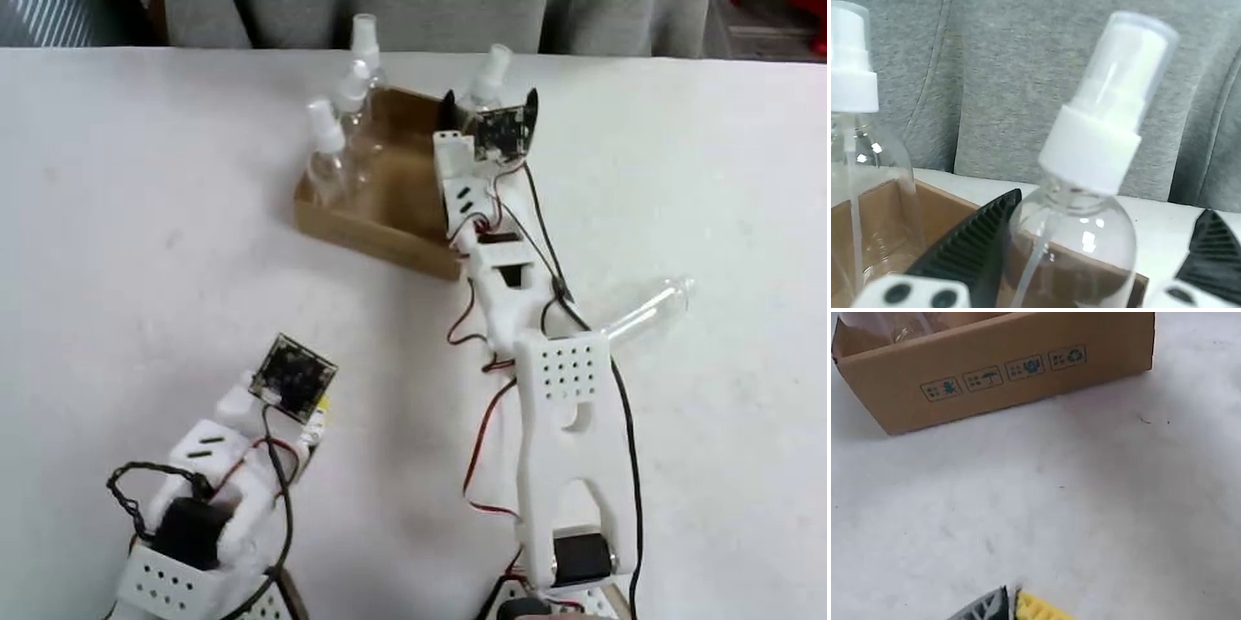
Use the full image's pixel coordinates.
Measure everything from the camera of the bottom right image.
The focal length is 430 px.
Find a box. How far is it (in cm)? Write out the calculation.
Location: (999, 355)
Opposite edges: (833, 361), (1151, 361)
Apparent size = 1151 - 833 = 318 px
Physical size: about 17.9 cm
Distance = focal length * physical size / apparent size = 430 * 17.9 / 318 = 24.2 cm
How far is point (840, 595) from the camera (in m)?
0.232
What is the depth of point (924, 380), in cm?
25.1
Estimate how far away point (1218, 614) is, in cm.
17.8
